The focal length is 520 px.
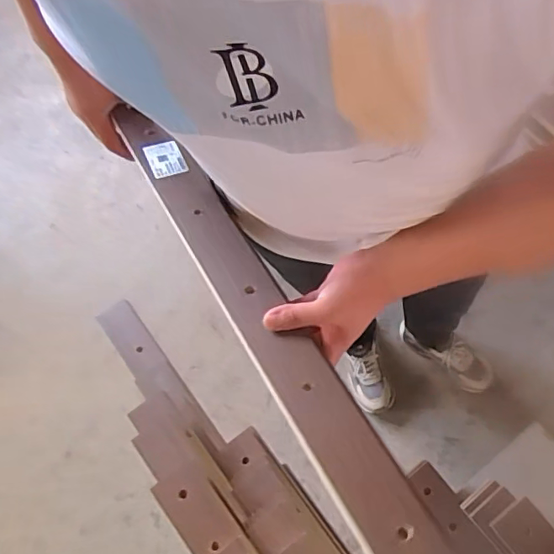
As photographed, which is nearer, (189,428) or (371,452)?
(371,452)

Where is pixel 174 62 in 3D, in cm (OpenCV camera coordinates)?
(-4.9, -10.7, 29.0)

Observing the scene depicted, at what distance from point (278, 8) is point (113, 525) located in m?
1.39

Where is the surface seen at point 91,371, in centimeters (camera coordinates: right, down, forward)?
(-50.7, 27.5, 156.8)

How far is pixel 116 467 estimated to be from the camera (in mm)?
1434

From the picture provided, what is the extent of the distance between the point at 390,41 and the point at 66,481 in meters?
1.49

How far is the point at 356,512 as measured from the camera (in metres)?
0.41

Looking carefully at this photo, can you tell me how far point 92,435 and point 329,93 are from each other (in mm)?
1417

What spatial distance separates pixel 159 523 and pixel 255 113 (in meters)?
1.26

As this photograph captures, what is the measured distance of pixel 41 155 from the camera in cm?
203.6

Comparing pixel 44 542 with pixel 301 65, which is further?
pixel 44 542

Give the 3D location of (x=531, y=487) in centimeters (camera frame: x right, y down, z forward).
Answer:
(38.1, 31.6, 70.4)

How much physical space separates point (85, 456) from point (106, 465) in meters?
0.07

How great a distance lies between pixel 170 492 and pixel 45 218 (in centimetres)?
146.3

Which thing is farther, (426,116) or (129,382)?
(129,382)

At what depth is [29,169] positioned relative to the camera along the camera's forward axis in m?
2.02

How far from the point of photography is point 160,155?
705 millimetres

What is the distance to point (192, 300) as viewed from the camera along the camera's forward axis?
1507mm

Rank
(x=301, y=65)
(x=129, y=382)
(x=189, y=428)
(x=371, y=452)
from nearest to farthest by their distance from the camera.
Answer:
(x=301, y=65) → (x=371, y=452) → (x=189, y=428) → (x=129, y=382)

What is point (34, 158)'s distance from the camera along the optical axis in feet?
6.68

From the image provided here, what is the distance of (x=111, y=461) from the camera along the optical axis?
144.3 centimetres

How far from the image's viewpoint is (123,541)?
132.1 cm

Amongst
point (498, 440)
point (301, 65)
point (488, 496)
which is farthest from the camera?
point (498, 440)
